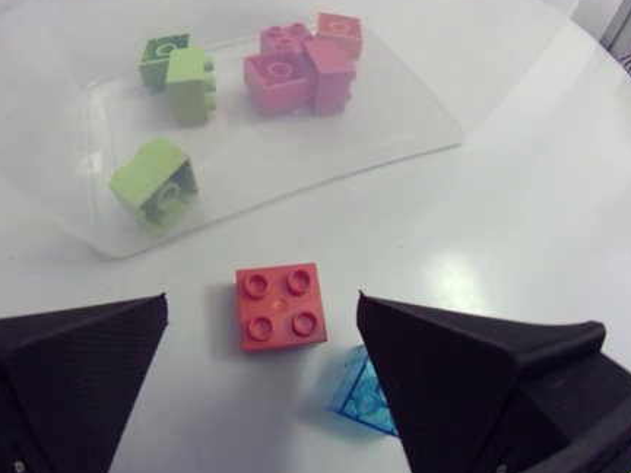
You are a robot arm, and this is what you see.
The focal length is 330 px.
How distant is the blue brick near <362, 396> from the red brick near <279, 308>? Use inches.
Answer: 1.8 inches
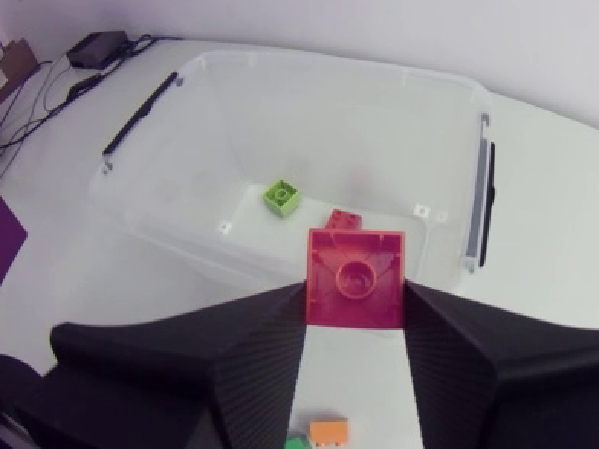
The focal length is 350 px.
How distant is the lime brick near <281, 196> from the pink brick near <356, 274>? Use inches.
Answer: 12.0 inches
